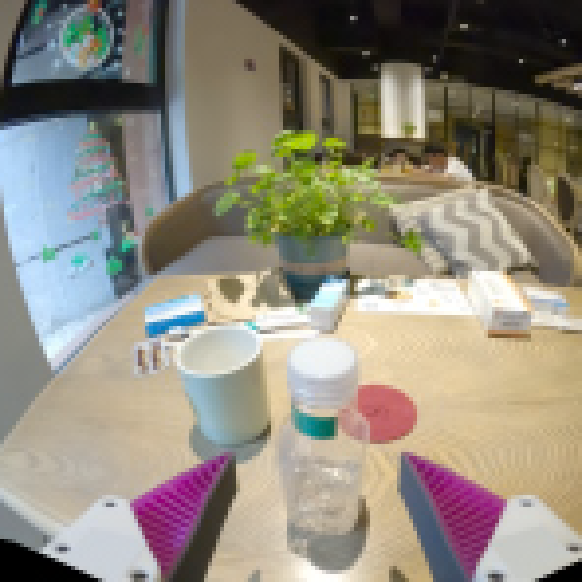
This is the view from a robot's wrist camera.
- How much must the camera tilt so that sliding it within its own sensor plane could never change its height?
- 65°
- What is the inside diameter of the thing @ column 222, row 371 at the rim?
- 3 inches
